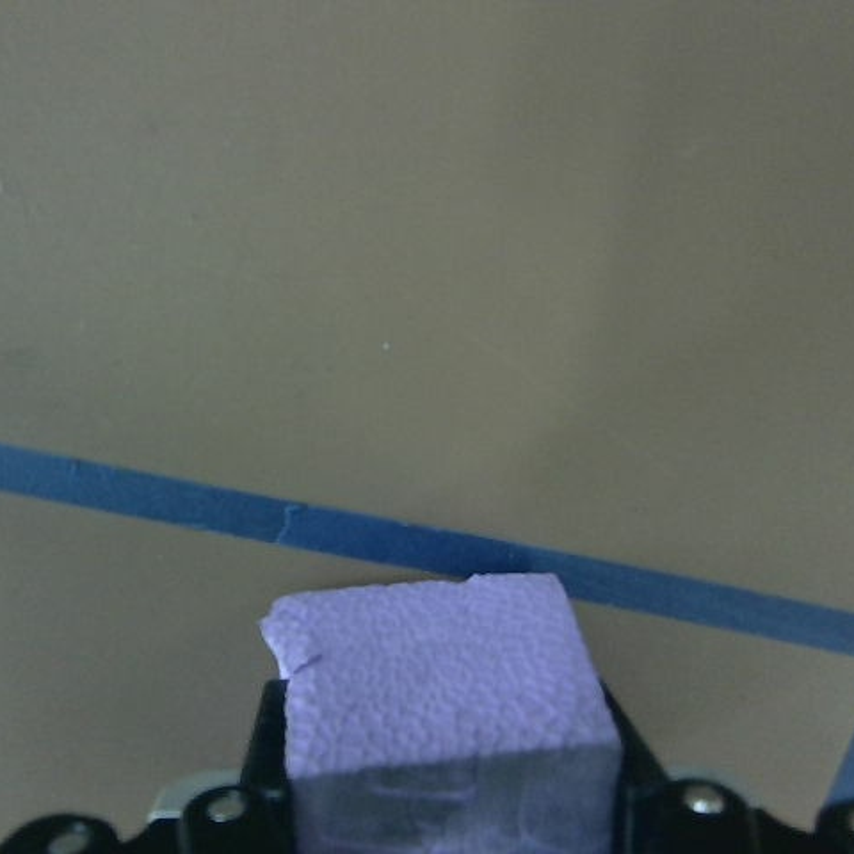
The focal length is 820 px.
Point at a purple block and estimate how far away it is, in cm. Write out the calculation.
Pixel: (449, 725)
Endpoints: (287, 714), (609, 714)
Span in the image = 609 - 287 = 322 px
Real span ~ 5.3 cm
Depth = focal length * real span / span in the image = 820 * 5.3 / 322 = 13.5 cm
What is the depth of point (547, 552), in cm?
17.6
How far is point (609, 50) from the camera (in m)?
0.152
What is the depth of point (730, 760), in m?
0.191
